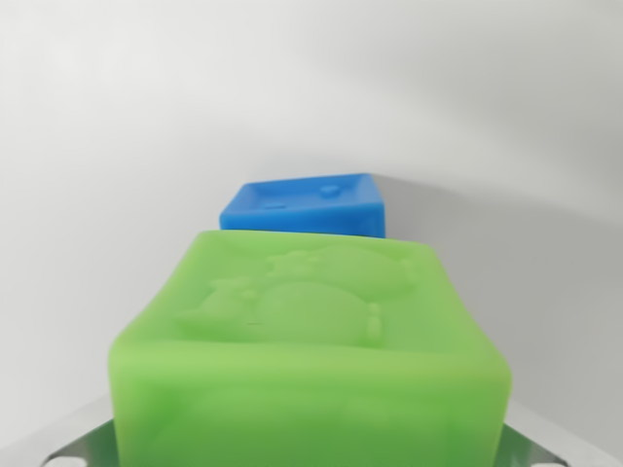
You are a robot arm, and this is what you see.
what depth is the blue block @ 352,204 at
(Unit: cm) 16.3
